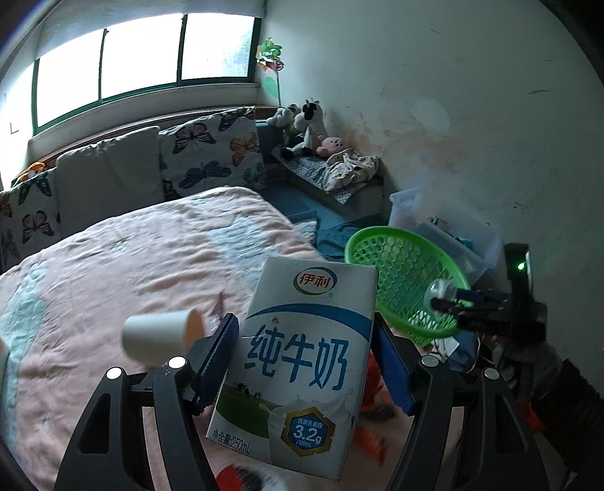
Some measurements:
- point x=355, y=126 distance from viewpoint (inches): 43
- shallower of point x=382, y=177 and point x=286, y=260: point x=286, y=260
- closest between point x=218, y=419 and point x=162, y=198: point x=218, y=419
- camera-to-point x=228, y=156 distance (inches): 42
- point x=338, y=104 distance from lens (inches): 44
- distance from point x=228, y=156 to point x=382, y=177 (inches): 31
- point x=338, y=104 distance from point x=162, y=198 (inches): 42
